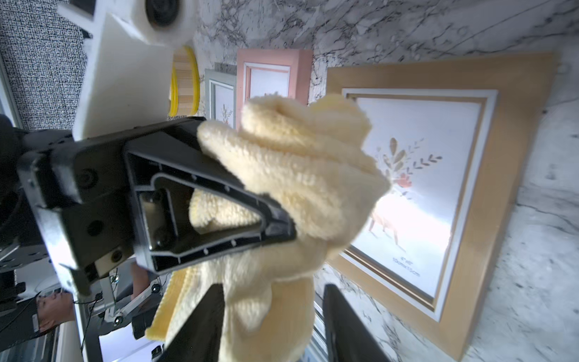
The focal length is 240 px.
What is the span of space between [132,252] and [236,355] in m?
0.07

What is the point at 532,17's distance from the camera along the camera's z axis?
0.441 ft

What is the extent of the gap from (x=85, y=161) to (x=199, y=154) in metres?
0.04

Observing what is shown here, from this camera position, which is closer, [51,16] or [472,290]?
[472,290]

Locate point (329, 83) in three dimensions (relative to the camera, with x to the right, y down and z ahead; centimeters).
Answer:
(3.9, -9.1, 23.3)

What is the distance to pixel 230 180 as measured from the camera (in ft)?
0.31

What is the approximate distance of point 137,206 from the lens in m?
0.10

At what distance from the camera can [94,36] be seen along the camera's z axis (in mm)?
85

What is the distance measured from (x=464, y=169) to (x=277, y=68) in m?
0.22

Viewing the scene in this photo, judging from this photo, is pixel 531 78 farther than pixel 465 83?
No

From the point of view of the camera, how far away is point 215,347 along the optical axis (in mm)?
86

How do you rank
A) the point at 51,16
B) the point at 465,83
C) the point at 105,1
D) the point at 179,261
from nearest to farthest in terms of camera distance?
1. the point at 105,1
2. the point at 179,261
3. the point at 465,83
4. the point at 51,16

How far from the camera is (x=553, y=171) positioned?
0.463 ft

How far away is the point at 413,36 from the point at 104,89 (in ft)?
0.67

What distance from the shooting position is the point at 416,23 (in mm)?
177

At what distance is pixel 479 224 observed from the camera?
0.16 m

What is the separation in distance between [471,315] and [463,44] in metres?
0.17

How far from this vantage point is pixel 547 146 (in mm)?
141

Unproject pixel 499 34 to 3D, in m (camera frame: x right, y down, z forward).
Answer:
(0.126, -0.082, 0.145)

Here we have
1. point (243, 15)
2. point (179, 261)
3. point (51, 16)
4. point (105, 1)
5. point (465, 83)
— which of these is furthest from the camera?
point (51, 16)

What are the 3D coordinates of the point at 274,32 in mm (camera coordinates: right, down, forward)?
(-21, -183, 302)

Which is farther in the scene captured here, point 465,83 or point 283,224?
point 465,83

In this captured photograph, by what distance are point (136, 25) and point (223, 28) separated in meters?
0.39
